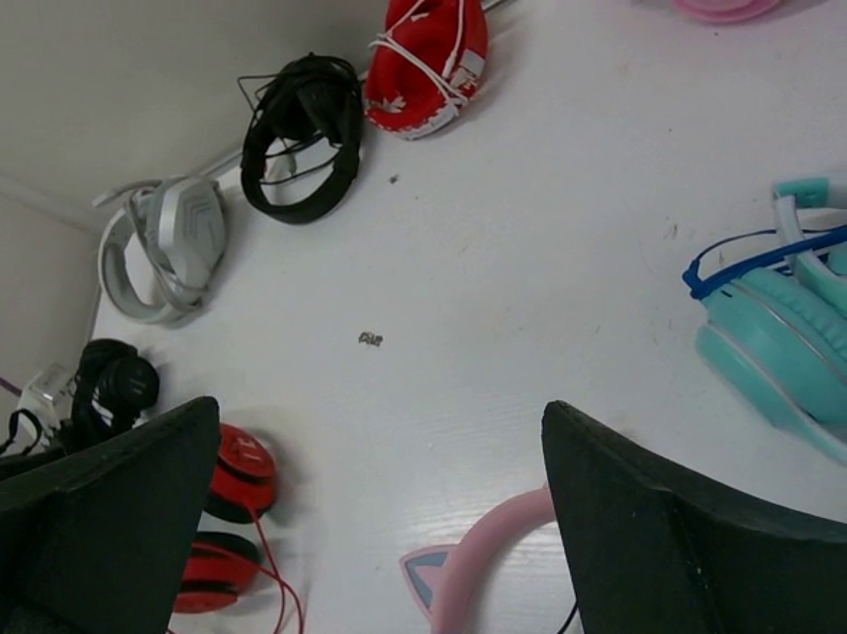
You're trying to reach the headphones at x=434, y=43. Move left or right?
From what I can see, right.
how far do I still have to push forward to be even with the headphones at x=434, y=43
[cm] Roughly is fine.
Roughly 44cm.
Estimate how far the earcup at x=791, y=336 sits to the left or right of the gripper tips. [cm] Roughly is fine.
Close to 19cm right.
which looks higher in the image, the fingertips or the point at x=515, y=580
In the image, the fingertips appear higher than the point at x=515, y=580.
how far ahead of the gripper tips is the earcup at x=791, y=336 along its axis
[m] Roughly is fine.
Something like 0.09m.
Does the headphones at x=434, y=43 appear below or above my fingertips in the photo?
In the photo, the headphones at x=434, y=43 is above the fingertips.
